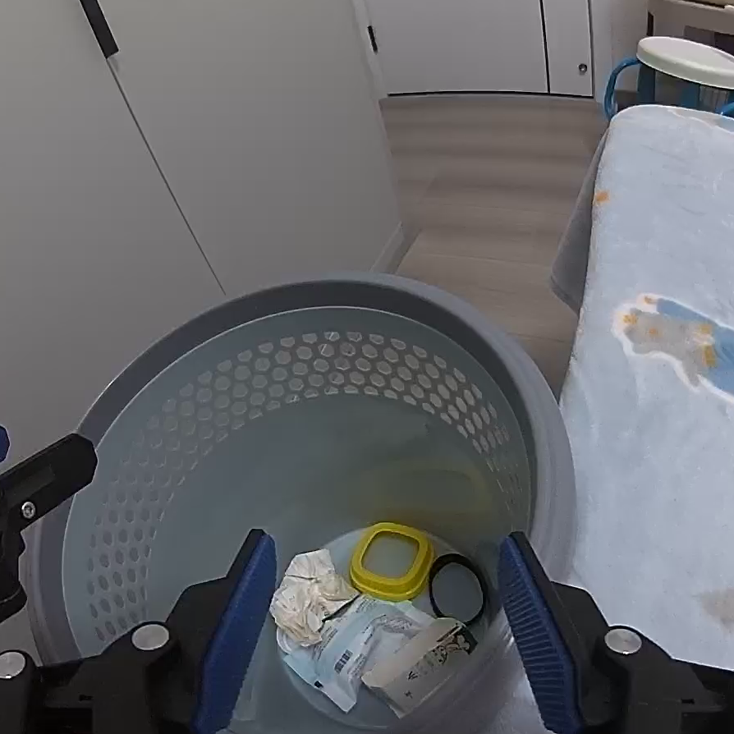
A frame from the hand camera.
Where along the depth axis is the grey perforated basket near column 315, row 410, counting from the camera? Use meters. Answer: 0.35 m
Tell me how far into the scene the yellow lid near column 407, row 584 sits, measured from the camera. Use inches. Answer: 16 in
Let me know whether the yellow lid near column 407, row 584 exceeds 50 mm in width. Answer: Yes
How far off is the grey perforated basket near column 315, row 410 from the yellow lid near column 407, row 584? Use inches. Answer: 7 in
